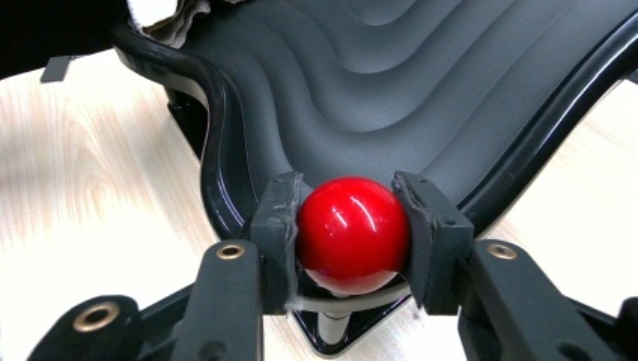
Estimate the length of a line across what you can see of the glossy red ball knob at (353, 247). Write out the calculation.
Actual span ≈ 2.9 cm
Endpoints: (353, 178), (353, 285)
Apparent span = 285 - 178 = 107 px
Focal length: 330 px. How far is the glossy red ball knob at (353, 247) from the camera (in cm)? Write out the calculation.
Distance = focal length * actual span / apparent span = 330 * 2.9 / 107 = 8.9 cm
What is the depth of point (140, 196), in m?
0.260
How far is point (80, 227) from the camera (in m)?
0.242
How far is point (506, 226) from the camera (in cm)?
24.8
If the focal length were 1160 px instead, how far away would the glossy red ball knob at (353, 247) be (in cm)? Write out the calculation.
Distance = focal length * actual span / apparent span = 1160 * 2.9 / 107 = 31.4 cm
